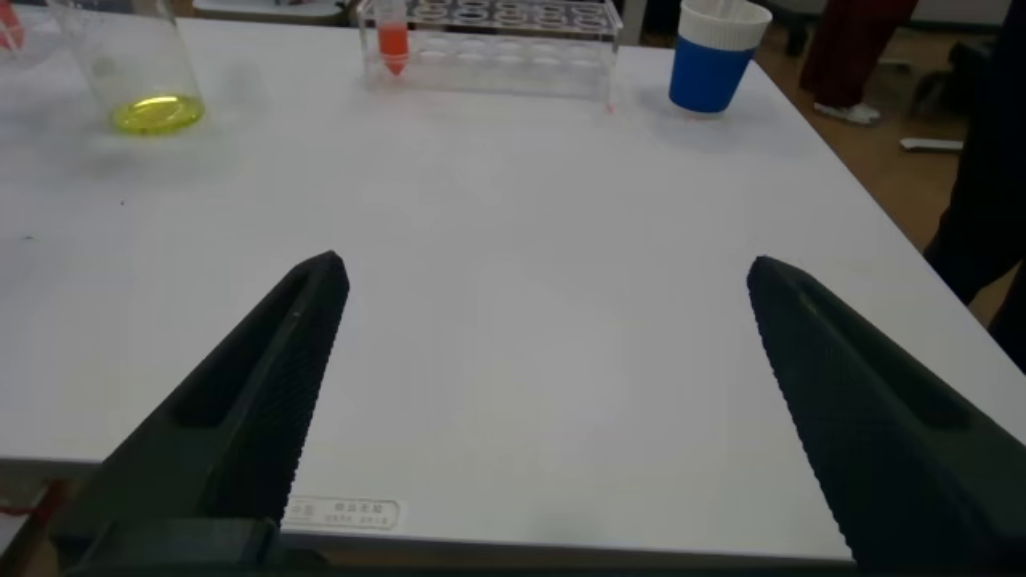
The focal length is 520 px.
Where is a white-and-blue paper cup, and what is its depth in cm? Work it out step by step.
Location: (717, 40)
Endpoints: (675, 51), (748, 61)
Apparent span = sqrt((748 - 675)**2 + (61 - 51)**2) = 74 px
True span ~ 6.4 cm
Distance = focal length * true span / apparent span = 520 * 6.4 / 74 = 45.0 cm
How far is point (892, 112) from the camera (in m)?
2.26
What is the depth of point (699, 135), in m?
0.47
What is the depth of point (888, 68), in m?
2.64
